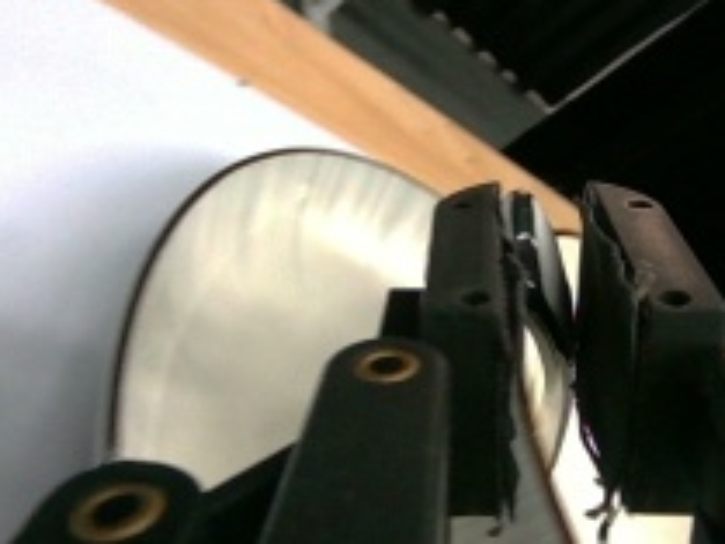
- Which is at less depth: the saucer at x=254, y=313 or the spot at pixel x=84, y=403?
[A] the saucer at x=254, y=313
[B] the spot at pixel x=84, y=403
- B
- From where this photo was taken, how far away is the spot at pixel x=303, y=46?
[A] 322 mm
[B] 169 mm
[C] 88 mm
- A
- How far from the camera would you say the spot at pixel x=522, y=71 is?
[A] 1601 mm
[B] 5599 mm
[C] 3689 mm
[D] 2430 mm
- D
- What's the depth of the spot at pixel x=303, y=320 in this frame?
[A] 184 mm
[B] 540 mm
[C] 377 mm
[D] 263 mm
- A
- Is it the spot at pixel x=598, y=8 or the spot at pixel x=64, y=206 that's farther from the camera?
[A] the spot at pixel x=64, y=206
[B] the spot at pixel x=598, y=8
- B
